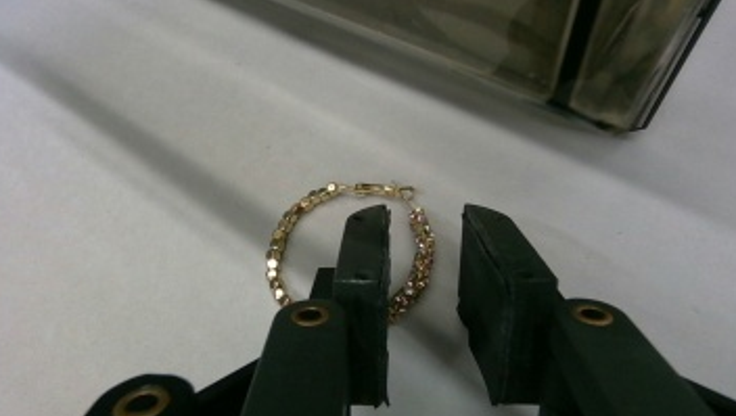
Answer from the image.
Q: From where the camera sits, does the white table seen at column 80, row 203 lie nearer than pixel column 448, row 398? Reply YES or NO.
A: NO
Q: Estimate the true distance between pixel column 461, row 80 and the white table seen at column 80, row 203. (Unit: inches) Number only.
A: 5
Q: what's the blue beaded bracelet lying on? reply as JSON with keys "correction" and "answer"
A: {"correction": "the beaded bracelet is gold, not blue", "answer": "a white surface"}
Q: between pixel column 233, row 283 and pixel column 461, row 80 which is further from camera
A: pixel column 461, row 80
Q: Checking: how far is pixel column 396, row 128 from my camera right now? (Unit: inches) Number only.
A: 5
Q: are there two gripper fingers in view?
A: yes, two
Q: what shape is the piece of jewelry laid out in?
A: roughly a circle
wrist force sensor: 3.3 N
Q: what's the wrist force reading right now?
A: The wrist force sensor reads 3.3 N.
